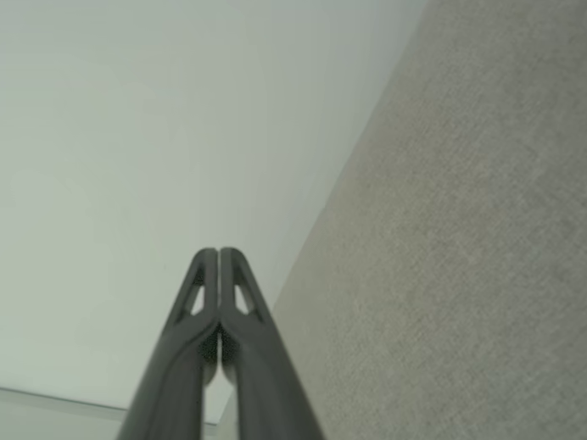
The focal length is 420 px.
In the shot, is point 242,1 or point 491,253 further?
point 242,1

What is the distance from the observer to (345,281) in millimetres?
359

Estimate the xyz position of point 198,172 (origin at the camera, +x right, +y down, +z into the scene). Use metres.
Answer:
(-0.151, -0.078, 0.654)

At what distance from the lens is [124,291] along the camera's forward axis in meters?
0.78

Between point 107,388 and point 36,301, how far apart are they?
1.025ft

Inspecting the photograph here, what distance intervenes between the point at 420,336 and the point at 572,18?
0.17 metres

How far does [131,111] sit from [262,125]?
197mm

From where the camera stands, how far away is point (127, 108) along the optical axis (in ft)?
1.91

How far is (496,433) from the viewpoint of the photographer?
0.20m

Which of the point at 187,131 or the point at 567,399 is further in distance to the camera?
the point at 187,131

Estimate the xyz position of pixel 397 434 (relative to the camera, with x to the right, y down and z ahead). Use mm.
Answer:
(60, 124, 248)

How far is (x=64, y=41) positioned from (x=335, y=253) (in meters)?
0.46

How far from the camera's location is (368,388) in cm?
28.6

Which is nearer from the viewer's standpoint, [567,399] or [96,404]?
[567,399]

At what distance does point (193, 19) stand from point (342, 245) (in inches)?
14.39

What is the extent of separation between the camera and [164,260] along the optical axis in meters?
0.74

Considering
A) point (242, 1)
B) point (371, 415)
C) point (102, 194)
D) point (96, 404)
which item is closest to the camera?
point (371, 415)

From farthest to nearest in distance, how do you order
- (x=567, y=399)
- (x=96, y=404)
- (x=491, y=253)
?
1. (x=96, y=404)
2. (x=491, y=253)
3. (x=567, y=399)

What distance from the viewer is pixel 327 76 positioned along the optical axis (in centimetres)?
59.8

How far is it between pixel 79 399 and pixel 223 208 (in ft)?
2.23

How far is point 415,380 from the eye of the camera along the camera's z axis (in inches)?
9.74

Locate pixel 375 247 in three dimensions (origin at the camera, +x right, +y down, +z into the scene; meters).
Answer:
(0.060, 0.020, 0.327)

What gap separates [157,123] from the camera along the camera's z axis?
602mm
